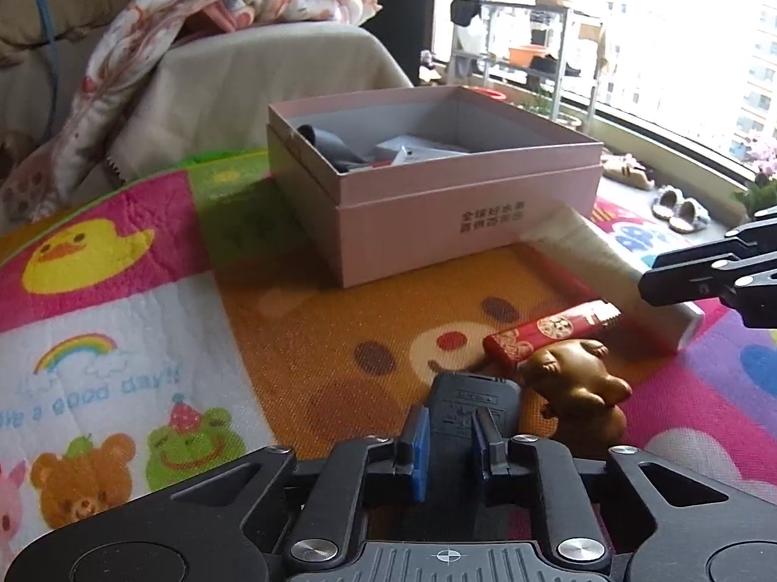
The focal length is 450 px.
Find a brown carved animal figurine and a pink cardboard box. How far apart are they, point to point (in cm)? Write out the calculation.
Brown carved animal figurine: at (567, 373), depth ≈ 16.4 cm
Pink cardboard box: at (376, 222), depth ≈ 23.4 cm
Offset across the image ≈ 10.7 cm
Depth offset = 23.4 − 16.4 = 7.0 cm
Total distance = √(offset across the image² + depth offset²) = √(10.7² + 7.0²) = 12.8 cm
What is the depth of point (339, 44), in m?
0.430
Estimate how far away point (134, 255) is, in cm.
26.6
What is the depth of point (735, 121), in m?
1.770
